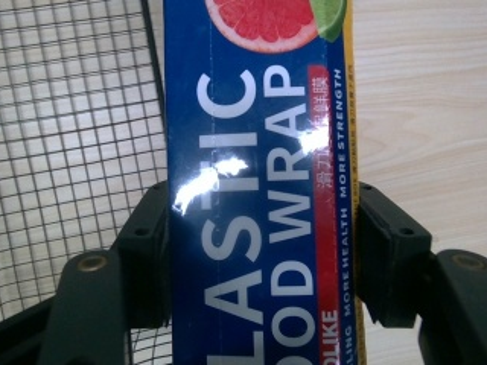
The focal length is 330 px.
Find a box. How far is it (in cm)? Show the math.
Position in the image: (261, 117)
Opposite edges: (169, 185), (355, 178)
Size in the image = √((355 − 169)² + (185 − 178)²) = 186 px
Physical size ≈ 4.1 cm
Depth = focal length × physical size ÷ size in the image = 330 × 4.1 ÷ 186 = 7.3 cm
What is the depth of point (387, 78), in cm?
26.8
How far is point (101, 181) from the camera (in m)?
0.25
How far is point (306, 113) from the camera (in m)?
0.07
